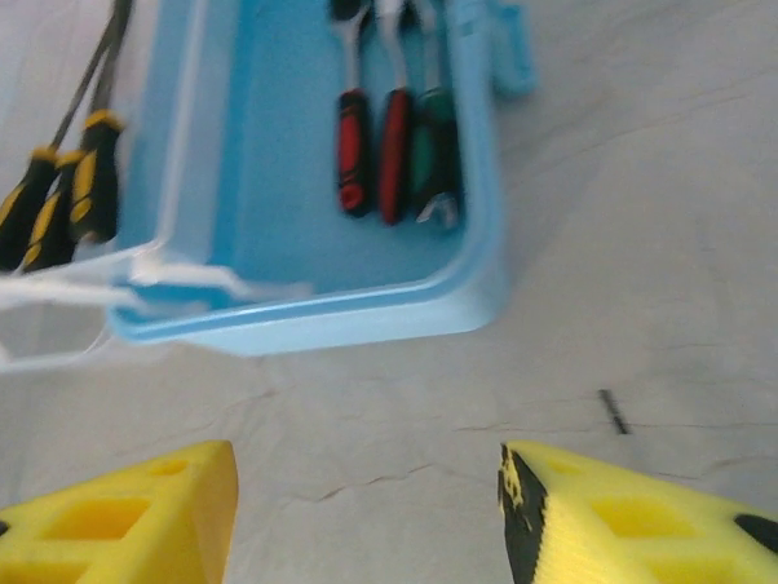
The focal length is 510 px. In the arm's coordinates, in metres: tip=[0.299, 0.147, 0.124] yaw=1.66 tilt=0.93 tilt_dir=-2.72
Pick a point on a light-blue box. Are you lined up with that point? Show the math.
Light-blue box: pixel (327, 310)
Where the gripper would land, going straight down: (489, 478)
Offset right in the image ~ -0.030 m
Offset up in the image ~ 0.048 m
Image right, in the arm's axes = (cos(yaw), sin(yaw)) = (cos(1.66), sin(1.66)) = (-0.089, 0.996)
Image up, in the arm's axes = (-sin(yaw), cos(yaw)) = (-0.996, -0.089)
Move = offset right * image right + offset up * image up = -0.030 * (-0.089, 0.996) + 0.048 * (-0.996, -0.089) = (-0.045, -0.034) m
Target = tip + move = (0.299, 0.147) + (-0.045, -0.034) = (0.254, 0.113) m
Length of the move = sqrt((-0.045)**2 + (-0.034)**2) = 0.056 m
Lined up (within 0.02 m)? 0.056 >= 0.02, so no
